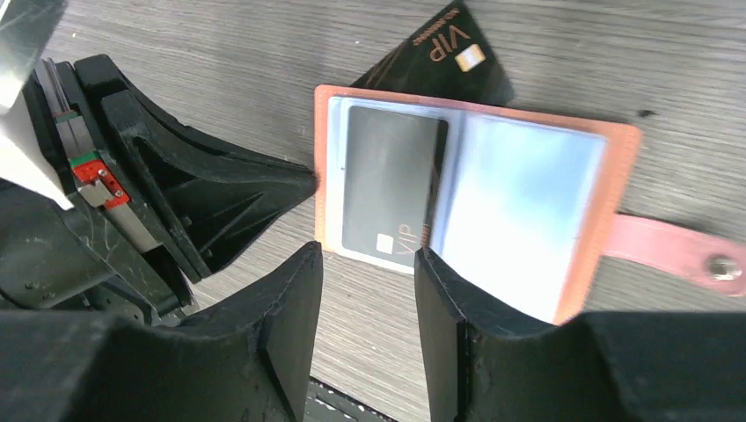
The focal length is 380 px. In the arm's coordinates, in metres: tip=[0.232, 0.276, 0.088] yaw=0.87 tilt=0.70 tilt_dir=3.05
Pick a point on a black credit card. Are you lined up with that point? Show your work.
Black credit card: at (395, 140)
Going straight down, the gripper lands at: (422, 208)
Gap right in the image ≈ -0.015 m
Gap up in the image ≈ 0.035 m
Image right, in the arm's axes = (cos(yaw), sin(yaw)) = (cos(0.87), sin(0.87)) = (0.645, 0.764)
Image up, in the arm's axes = (-sin(yaw), cos(yaw)) = (-0.764, 0.645)
Move = gap right × image right + gap up × image up = -0.015 × (0.645, 0.764) + 0.035 × (-0.764, 0.645) = (-0.036, 0.011) m
Target = tip + move = (0.232, 0.276) + (-0.036, 0.011) = (0.196, 0.287) m
Length of the move = √((-0.036)² + 0.011²) = 0.038 m
Lined up (within 0.02 m)? 0.038 ≥ 0.02, so no
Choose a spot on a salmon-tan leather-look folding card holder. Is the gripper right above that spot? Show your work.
Salmon-tan leather-look folding card holder: at (486, 182)
Going straight down, the gripper lands at: (422, 208)
Gap right in the image ≈ 0.032 m
Gap up in the image ≈ 0.018 m
Image right, in the arm's axes = (cos(yaw), sin(yaw)) = (cos(0.87), sin(0.87)) = (0.645, 0.764)
Image up, in the arm's axes = (-sin(yaw), cos(yaw)) = (-0.764, 0.645)
Move = gap right × image right + gap up × image up = 0.032 × (0.645, 0.764) + 0.018 × (-0.764, 0.645) = (0.007, 0.036) m
Target = tip + move = (0.232, 0.276) + (0.007, 0.036) = (0.239, 0.312) m
Length of the move = √(0.007² + 0.036²) = 0.037 m
Lined up (within 0.02 m)? 0.037 ≥ 0.02, so no
